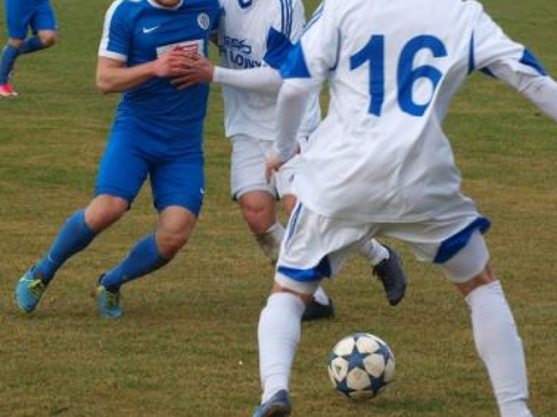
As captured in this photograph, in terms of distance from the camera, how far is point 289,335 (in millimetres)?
5598

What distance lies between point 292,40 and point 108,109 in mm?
7222

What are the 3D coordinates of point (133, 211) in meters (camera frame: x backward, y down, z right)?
(-10.53, 0.02, -0.90)

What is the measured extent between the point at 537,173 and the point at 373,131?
6.79m

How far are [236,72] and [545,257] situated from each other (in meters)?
2.74

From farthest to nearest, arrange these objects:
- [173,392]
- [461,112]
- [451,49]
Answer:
[461,112] → [173,392] → [451,49]

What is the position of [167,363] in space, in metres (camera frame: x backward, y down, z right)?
(-6.94, 0.63, -0.45)

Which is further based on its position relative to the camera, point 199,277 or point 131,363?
point 199,277

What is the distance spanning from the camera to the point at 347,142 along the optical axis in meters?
5.45

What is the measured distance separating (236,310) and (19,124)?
20.5 ft

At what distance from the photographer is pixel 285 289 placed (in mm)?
5695

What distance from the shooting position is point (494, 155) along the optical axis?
41.8 feet

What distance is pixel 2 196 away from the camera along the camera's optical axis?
10679 mm

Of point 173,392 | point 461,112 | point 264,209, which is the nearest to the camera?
point 173,392

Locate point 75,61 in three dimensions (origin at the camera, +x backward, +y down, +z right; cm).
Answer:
(-1842, -161, -221)

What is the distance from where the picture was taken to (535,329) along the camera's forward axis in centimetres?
762

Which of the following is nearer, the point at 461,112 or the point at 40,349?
the point at 40,349

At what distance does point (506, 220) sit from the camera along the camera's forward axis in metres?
10.3

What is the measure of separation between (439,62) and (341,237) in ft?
2.17

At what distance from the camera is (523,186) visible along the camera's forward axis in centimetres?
1146

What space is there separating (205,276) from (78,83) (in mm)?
8195

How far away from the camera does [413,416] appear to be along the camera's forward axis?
629cm

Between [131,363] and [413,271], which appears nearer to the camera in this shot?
[131,363]
